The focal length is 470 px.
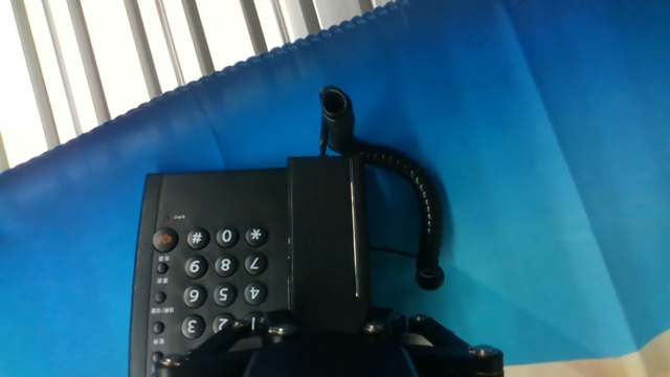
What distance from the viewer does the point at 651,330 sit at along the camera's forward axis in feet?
1.015

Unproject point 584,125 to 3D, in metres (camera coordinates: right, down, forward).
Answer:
(0.164, -0.039, 0.316)

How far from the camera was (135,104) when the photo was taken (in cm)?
32.8

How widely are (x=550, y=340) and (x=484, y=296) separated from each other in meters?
0.051

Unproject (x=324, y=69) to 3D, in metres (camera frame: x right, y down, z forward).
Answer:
(-0.010, -0.078, 0.322)

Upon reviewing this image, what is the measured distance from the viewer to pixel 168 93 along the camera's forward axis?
324mm

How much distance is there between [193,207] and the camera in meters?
0.276

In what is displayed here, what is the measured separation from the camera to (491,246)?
0.315m

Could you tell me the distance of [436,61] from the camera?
0.321 meters

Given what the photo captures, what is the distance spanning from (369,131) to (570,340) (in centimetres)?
19.0

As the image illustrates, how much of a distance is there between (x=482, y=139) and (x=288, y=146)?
0.428ft

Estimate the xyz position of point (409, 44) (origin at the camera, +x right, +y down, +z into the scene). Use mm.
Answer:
(49, -95, 322)

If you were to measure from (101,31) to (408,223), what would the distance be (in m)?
0.251

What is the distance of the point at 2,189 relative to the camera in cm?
32.7

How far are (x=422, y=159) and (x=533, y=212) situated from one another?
81mm

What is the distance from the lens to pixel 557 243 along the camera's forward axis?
0.314 meters

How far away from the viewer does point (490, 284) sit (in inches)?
12.38

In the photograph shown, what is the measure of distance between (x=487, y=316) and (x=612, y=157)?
0.134 m
